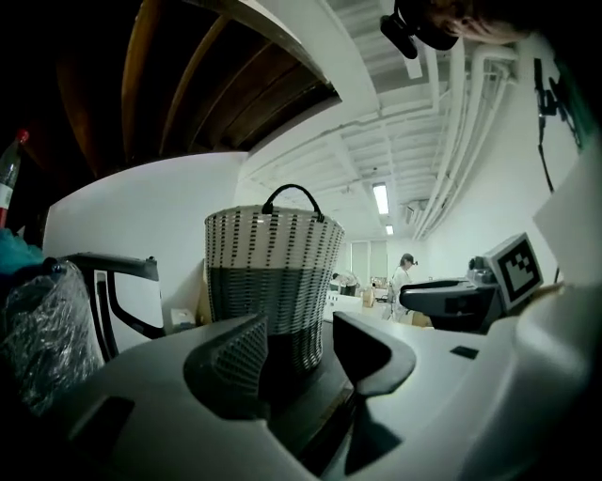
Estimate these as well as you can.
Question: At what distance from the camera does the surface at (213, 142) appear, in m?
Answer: It's 1.16m away.

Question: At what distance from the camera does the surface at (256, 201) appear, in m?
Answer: It's 3.32m away.

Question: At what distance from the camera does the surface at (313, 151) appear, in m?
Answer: It's 1.76m away.

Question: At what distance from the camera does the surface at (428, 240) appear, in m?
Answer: It's 3.62m away.

